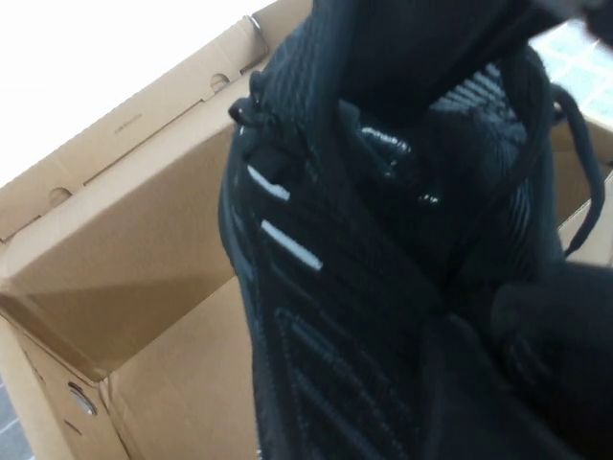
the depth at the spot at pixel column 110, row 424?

41.2 centimetres.

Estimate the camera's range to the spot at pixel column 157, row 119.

57.2 centimetres.

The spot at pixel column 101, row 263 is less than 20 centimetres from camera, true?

No.

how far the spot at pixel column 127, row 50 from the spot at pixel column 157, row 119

6.8 centimetres.

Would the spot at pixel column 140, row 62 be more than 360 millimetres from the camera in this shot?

Yes.

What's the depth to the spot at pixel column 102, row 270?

39.2 centimetres.

